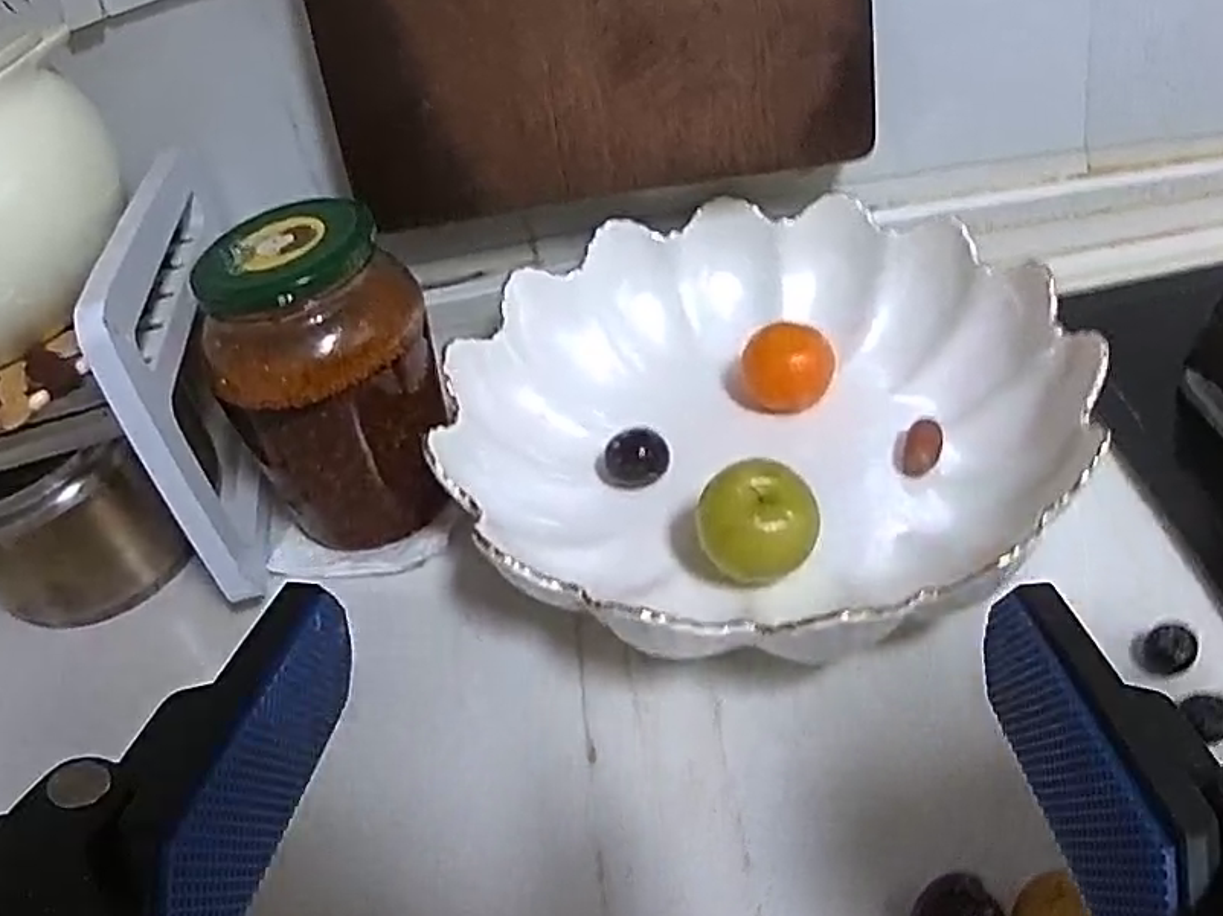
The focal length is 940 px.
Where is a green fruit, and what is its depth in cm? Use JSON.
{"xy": [757, 520], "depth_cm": 34.0}
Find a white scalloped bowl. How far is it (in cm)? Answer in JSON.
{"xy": [621, 342], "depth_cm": 47.2}
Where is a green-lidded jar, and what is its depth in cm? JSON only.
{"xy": [316, 334], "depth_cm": 35.2}
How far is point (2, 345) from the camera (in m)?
0.330
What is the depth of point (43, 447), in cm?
30.7
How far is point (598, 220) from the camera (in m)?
0.506
